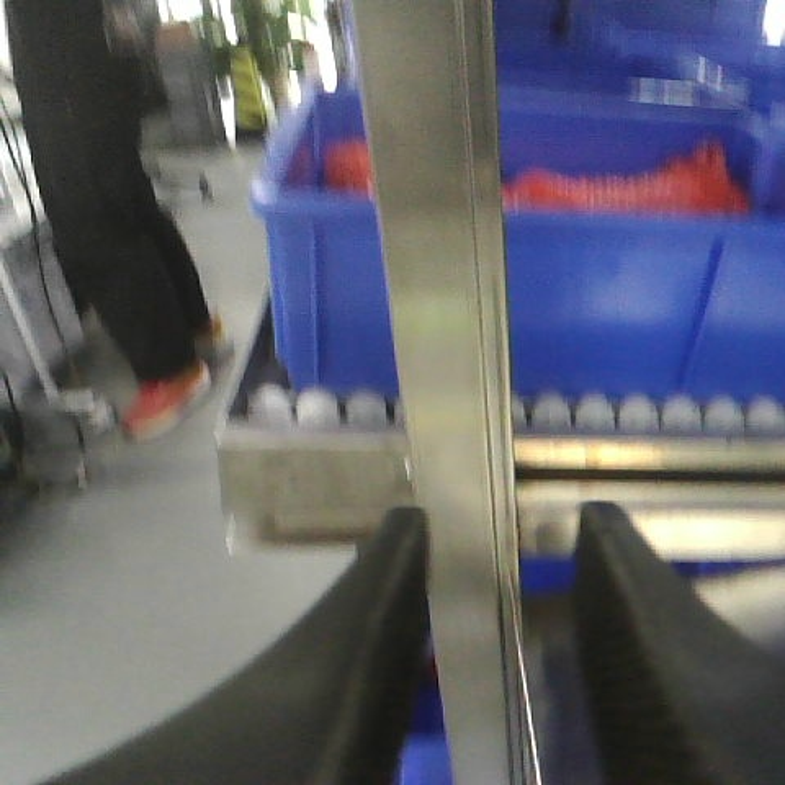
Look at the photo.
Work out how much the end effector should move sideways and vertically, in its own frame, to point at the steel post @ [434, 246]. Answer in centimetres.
left 3.3 centimetres, then down 3.1 centimetres
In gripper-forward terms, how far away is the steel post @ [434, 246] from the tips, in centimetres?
about 31.7 centimetres
